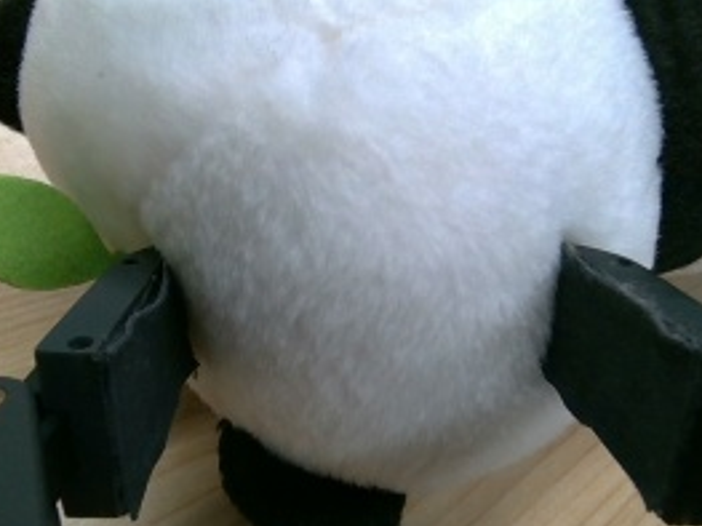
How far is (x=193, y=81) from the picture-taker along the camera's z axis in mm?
97

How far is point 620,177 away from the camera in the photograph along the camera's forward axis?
0.10m

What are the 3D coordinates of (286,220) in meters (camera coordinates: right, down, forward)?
(-0.011, -0.007, 0.096)

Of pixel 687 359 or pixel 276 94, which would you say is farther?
pixel 276 94

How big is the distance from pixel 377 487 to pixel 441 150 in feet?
0.23

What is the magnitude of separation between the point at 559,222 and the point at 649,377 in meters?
0.03

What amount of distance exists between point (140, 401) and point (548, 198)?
0.07 meters

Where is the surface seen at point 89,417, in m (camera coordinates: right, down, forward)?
(-0.031, 0.018, 0.067)

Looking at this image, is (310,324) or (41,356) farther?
(310,324)

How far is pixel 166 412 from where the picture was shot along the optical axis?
8.5 cm

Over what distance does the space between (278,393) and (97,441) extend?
0.140 ft

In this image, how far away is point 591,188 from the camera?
98mm

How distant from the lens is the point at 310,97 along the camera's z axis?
9.5cm

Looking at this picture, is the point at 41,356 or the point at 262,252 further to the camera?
the point at 262,252

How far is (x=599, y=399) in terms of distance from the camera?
0.279 ft

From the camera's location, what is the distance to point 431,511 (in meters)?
0.14

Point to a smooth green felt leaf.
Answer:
(17, 228)

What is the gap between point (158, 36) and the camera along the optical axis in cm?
9.9
